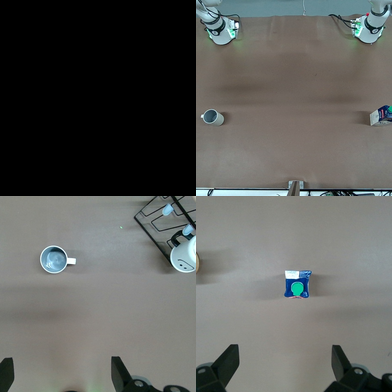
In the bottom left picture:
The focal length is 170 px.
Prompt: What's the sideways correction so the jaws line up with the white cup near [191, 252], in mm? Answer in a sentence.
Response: The sideways correction needed to align the end effector with the white cup near [191, 252] is 319 millimeters right.

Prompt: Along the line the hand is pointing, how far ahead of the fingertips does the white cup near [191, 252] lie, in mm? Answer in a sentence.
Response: The forward offset of the white cup near [191, 252] from the gripper's fingertips along the tool axis is 278 millimeters.

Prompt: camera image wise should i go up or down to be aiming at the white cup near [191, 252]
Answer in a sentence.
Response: In the wrist camera frame, the gripper points at the white cup near [191, 252] by going up.

